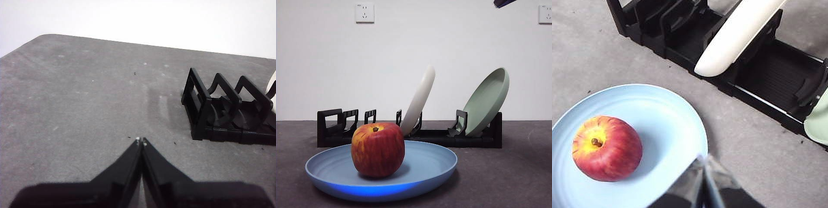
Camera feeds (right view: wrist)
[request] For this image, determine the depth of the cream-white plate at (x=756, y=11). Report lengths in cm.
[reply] 27.7 cm
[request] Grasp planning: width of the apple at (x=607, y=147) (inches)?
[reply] 2.9 in
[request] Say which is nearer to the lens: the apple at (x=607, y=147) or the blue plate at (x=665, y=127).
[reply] the apple
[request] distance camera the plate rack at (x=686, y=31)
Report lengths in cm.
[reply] 49.2 cm
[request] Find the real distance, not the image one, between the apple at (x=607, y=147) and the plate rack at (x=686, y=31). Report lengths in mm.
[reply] 247 mm
